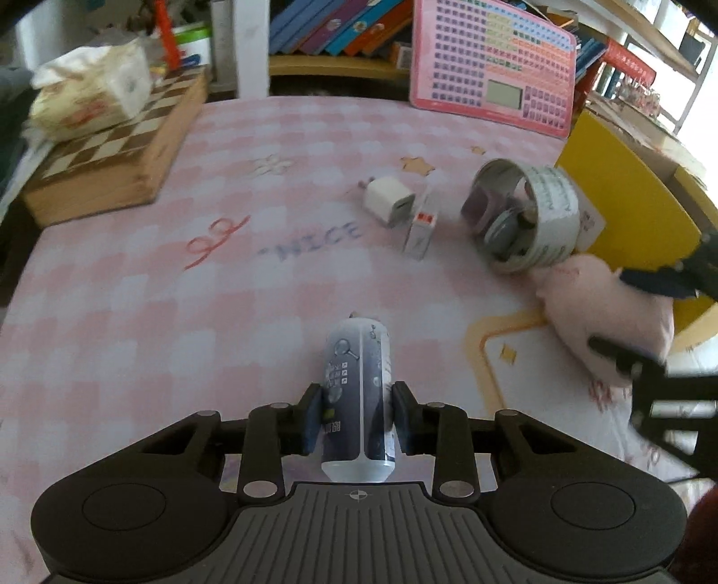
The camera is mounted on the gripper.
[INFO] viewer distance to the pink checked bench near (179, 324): 7.4 inches
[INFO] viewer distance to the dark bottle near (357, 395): 5.4 inches
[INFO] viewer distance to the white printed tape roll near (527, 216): 8.1 inches
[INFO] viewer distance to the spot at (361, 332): 6.1 inches
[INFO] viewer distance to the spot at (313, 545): 1.8 inches
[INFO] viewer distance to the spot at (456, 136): 14.8 inches
